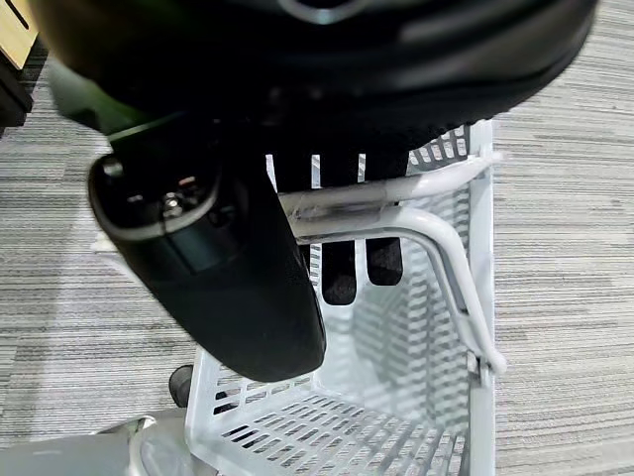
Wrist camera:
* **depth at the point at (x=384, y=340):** 18 inches
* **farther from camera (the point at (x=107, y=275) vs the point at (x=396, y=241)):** the point at (x=107, y=275)
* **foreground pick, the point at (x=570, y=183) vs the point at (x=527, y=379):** the point at (x=527, y=379)
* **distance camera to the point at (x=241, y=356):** 3 inches
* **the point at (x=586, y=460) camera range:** 22 inches
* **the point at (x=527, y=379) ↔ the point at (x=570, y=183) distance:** 22 inches
